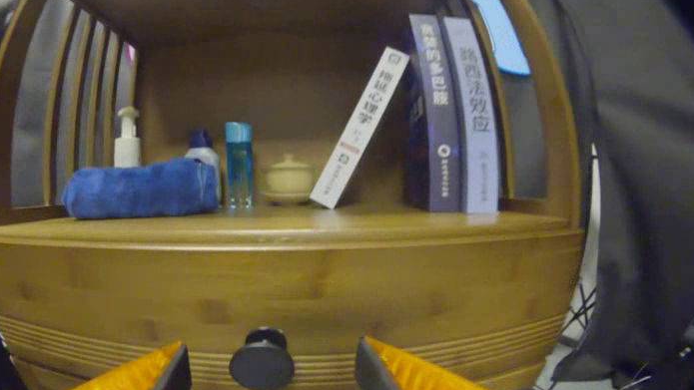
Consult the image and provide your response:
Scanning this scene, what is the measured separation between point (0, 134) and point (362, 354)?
37.1cm

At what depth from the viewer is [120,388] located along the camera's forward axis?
0.075 meters

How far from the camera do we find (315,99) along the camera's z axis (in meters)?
0.565

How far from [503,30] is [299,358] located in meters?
0.979

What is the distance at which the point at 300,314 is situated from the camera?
0.203m

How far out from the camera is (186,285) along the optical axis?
7.43 inches

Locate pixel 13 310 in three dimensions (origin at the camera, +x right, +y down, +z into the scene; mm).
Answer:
(-288, 114, 155)

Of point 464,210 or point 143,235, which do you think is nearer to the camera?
point 143,235

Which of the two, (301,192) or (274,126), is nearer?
(301,192)

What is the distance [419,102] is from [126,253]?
35.1cm

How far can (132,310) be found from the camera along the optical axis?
0.596 ft

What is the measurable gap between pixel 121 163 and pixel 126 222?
9.62 inches

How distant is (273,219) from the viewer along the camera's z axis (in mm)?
277

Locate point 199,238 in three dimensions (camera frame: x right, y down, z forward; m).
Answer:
(-0.095, 0.032, 0.195)

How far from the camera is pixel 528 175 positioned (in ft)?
2.415

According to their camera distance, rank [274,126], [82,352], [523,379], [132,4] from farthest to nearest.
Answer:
[274,126]
[132,4]
[523,379]
[82,352]

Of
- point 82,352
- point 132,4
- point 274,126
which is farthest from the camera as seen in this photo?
point 274,126

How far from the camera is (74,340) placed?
6.69 inches

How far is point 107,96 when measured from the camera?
397mm

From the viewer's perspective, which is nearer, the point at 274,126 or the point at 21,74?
the point at 21,74

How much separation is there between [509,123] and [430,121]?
10.4 centimetres

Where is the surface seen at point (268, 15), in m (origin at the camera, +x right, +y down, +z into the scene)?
(-0.113, -0.360, 0.473)

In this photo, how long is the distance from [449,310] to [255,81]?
1.713 feet
